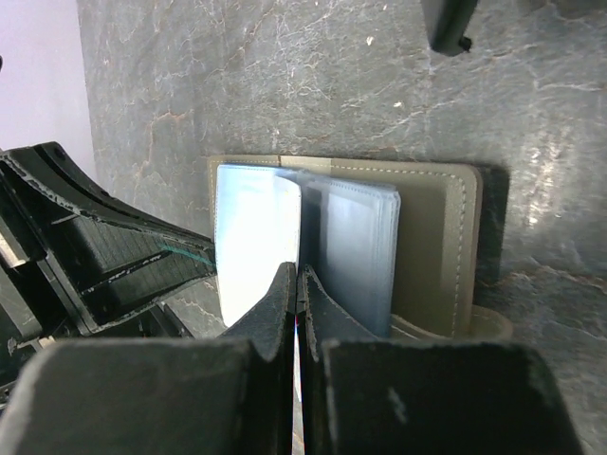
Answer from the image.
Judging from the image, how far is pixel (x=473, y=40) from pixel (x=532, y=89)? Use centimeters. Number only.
2.2

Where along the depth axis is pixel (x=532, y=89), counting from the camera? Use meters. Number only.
0.093

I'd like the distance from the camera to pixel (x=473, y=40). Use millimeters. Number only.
102

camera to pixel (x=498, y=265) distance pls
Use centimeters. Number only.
10.6

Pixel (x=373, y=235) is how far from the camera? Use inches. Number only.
4.9

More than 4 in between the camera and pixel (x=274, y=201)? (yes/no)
Yes

